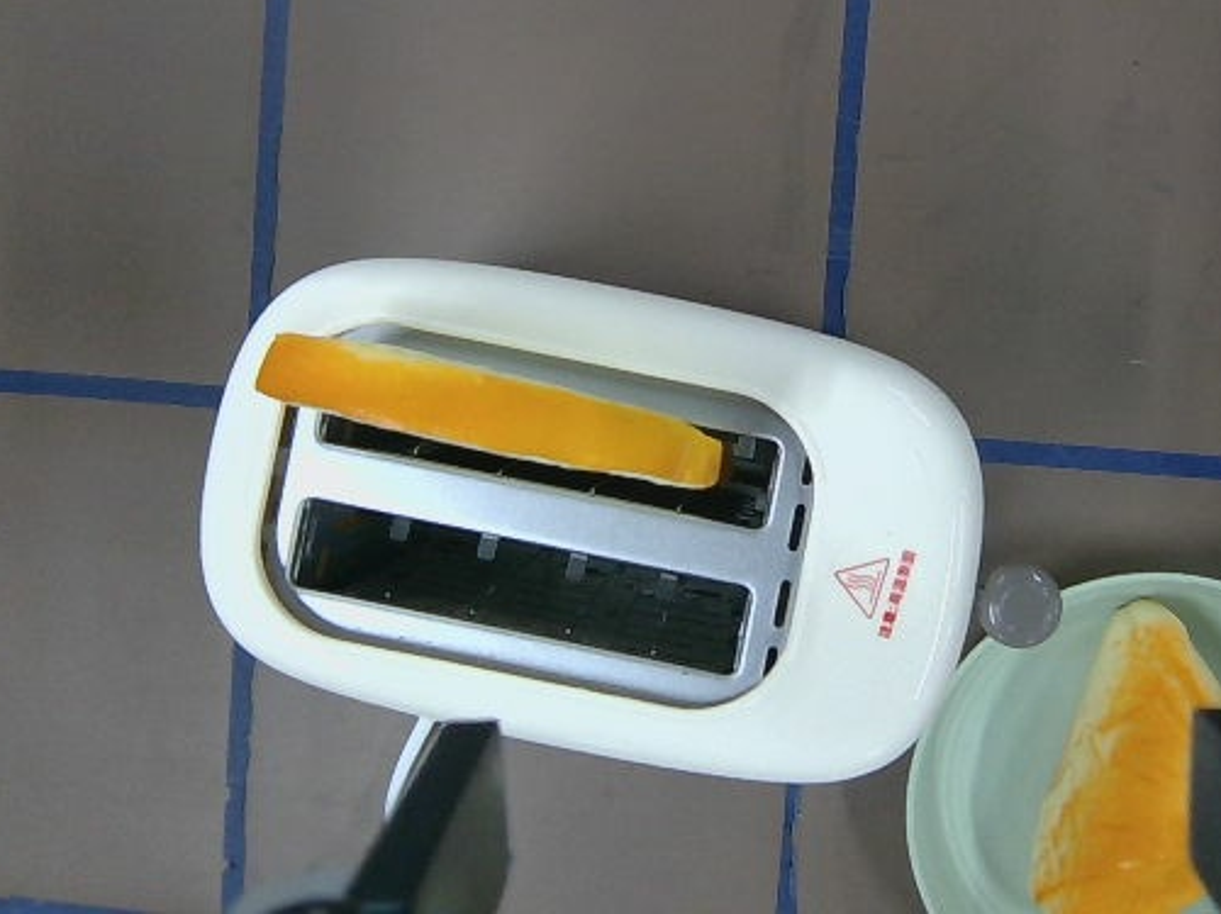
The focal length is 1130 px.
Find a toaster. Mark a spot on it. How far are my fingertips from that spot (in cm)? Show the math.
Where the fingertips would meet: pixel (841, 745), depth ≈ 16.0 cm
Toaster: pixel (764, 622), depth ≈ 31.6 cm
Forward = object depth - fingertip depth = 31.6 - 16.0 = 15.6 cm
Right of the fingertips ≈ -1.1 cm
Down from the fingertips ≈ 2.4 cm
Straight-line distance = sqrt(forward^2 + right^2 + down^2) = sqrt(15.6^2 + (-1.1)^2 + 2.4^2) = 15.8 cm
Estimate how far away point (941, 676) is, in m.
0.31
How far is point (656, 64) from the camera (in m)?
0.47
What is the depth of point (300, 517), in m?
0.32
